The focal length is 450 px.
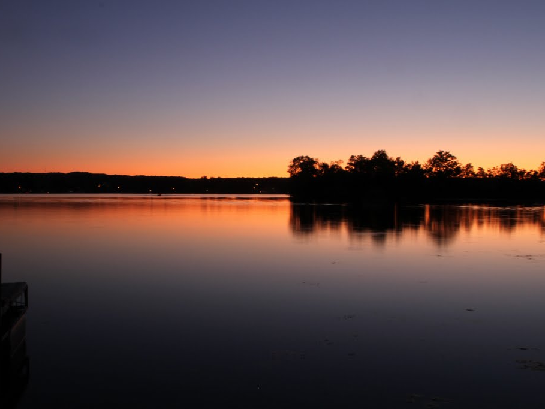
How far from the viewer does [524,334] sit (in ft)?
33.4

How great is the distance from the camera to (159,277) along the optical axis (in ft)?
54.1

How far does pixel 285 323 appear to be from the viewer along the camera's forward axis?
1074 centimetres

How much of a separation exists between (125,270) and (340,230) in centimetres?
2095

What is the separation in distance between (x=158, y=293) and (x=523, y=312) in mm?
10325

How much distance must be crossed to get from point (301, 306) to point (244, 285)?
3277 mm

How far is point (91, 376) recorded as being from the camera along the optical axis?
7.54 metres

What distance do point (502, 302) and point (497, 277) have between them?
4.21 metres

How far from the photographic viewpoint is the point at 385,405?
672cm

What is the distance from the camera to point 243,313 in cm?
1170

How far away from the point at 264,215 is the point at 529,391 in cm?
4996

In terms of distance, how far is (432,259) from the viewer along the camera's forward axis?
841 inches

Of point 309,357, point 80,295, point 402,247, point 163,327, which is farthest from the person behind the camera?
point 402,247

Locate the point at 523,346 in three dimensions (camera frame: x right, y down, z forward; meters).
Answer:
(5.10, 2.90, 9.35)

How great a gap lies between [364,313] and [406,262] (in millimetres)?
9101

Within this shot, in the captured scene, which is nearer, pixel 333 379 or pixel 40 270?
pixel 333 379

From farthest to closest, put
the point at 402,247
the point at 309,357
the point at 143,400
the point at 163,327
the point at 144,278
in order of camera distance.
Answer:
the point at 402,247 → the point at 144,278 → the point at 163,327 → the point at 309,357 → the point at 143,400

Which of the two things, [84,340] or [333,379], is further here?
[84,340]

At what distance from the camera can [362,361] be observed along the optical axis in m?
8.38

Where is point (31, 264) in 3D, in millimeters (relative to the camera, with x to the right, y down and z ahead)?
(-10230, 2561, 18985)

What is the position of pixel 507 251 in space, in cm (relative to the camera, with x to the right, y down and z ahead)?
(1257, 252, 2453)

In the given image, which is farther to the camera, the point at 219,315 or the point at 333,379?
the point at 219,315

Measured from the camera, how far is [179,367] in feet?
26.2
